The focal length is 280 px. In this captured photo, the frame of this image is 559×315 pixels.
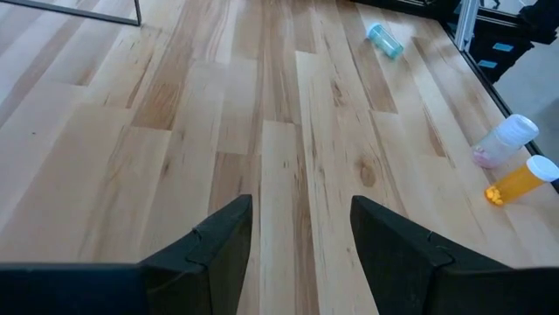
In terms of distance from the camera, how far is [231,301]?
75mm

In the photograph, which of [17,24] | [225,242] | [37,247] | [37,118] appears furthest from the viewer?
[17,24]

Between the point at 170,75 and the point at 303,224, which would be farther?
the point at 170,75

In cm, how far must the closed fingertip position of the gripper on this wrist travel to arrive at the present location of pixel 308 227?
14.1

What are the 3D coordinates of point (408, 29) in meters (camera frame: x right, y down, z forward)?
(0.239, -0.245, 0.529)

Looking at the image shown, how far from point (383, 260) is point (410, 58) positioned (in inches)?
18.31

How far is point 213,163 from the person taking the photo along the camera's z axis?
262 millimetres

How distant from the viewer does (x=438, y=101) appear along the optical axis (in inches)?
15.88

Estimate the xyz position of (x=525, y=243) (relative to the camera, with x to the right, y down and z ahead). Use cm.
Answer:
(24.8, 8.5, 28.4)

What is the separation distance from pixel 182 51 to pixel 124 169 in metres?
0.18

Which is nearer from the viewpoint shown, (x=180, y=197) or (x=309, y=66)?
(x=180, y=197)

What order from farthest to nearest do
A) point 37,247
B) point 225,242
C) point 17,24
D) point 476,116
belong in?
point 476,116
point 17,24
point 37,247
point 225,242

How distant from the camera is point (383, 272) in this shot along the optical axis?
0.08 meters

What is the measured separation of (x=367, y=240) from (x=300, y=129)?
22.8 centimetres

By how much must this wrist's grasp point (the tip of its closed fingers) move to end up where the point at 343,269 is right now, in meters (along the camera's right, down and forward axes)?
(0.041, 0.070, 0.120)

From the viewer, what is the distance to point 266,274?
0.21 m

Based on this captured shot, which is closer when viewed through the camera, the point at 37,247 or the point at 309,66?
the point at 37,247

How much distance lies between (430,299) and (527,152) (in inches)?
17.16

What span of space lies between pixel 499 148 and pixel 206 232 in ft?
1.19

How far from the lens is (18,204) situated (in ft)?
0.67

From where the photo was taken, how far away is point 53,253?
19.2 centimetres

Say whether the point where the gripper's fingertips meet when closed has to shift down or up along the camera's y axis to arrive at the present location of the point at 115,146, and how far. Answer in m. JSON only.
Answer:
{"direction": "up", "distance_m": 0.031}

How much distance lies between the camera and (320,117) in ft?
1.08

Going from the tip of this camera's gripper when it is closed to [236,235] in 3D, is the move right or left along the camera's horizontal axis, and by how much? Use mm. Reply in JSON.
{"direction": "left", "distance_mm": 22}

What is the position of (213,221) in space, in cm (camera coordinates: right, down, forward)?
(-1.9, 1.7, 8.0)

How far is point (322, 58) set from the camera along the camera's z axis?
406 millimetres

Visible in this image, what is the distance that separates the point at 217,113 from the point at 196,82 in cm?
5.2
